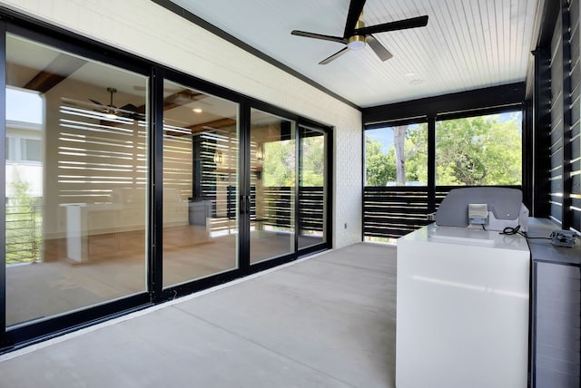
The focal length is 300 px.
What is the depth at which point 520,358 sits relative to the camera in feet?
4.45

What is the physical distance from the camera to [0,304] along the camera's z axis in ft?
6.91

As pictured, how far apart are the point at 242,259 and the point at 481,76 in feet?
16.0

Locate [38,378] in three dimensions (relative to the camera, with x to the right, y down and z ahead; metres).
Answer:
(-1.55, 1.13, 1.82)

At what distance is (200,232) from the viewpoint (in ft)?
12.3

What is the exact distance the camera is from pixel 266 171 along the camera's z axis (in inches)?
179

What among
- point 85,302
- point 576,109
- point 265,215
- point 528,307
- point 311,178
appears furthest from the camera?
point 311,178

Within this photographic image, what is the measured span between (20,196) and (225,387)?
7.25 ft

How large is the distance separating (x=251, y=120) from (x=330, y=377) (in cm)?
327

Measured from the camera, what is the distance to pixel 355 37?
10.3ft

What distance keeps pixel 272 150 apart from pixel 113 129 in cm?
222

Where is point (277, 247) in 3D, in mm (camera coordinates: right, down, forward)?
(-209, 857, 4719)

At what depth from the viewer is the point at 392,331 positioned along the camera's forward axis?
2.46 m

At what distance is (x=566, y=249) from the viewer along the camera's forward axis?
1457 mm

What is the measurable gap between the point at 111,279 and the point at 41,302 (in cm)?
57

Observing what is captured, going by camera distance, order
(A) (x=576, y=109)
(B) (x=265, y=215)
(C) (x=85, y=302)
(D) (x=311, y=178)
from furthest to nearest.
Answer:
(D) (x=311, y=178)
(B) (x=265, y=215)
(C) (x=85, y=302)
(A) (x=576, y=109)

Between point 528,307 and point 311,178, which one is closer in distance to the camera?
point 528,307

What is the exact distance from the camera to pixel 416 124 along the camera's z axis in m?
6.21

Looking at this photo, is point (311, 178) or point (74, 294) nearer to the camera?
point (74, 294)

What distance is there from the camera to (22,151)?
2404 mm

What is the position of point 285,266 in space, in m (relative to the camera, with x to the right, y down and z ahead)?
(-0.08, 1.12, 4.55)

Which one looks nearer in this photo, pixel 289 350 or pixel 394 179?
pixel 289 350

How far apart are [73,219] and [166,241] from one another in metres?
0.87
